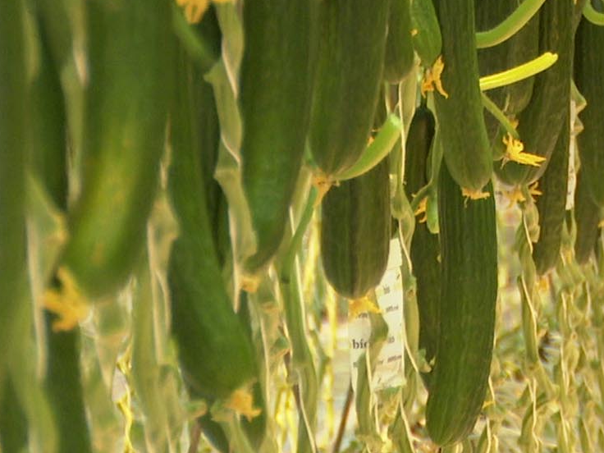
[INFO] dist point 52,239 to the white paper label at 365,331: 76 cm
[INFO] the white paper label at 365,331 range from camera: 169 cm
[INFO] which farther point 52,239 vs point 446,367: point 446,367
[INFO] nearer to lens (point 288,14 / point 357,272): point 288,14
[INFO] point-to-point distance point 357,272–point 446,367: 17 cm
